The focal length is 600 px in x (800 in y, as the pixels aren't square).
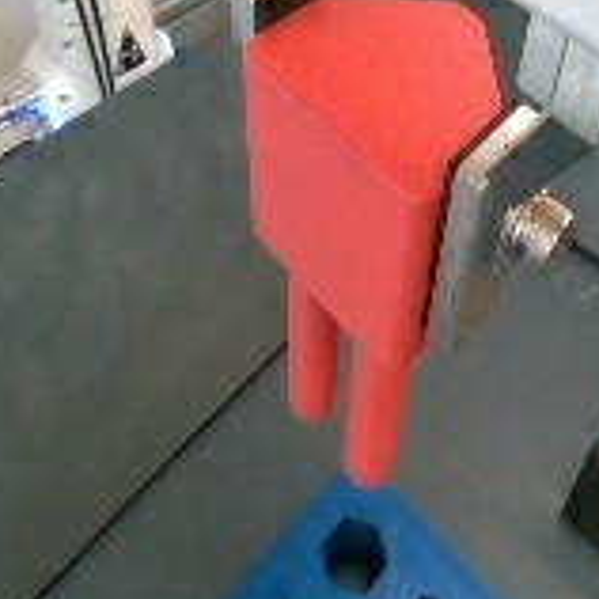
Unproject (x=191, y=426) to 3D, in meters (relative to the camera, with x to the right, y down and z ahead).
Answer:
(-0.089, 0.079, 0.493)

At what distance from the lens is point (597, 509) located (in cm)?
41.6

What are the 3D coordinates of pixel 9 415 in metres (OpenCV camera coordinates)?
(-0.203, 0.061, 0.420)

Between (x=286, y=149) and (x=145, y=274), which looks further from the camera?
(x=145, y=274)

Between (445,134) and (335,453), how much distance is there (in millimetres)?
380

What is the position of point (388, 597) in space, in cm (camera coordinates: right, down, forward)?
(5.7, 14.2, 36.7)

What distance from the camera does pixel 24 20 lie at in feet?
2.712

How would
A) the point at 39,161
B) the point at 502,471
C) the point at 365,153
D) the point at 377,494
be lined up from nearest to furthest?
the point at 365,153 < the point at 377,494 < the point at 39,161 < the point at 502,471

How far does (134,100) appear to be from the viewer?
48.2 centimetres

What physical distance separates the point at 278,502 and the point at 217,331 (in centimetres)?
12.1

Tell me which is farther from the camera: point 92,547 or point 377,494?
point 92,547

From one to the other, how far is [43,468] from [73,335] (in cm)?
7.5

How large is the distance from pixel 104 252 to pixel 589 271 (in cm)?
46.5

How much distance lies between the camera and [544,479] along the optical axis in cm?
46.7

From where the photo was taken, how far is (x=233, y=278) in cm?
52.0

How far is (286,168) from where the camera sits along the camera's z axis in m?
0.138

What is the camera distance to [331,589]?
372 mm

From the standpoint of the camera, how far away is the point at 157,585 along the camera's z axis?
1.408 feet

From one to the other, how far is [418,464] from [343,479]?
0.092 meters

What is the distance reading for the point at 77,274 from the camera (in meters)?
0.450

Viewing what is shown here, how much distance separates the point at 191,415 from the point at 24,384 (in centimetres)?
12.8

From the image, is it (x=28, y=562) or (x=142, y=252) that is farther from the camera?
(x=142, y=252)

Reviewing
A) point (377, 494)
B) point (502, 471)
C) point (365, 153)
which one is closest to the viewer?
point (365, 153)
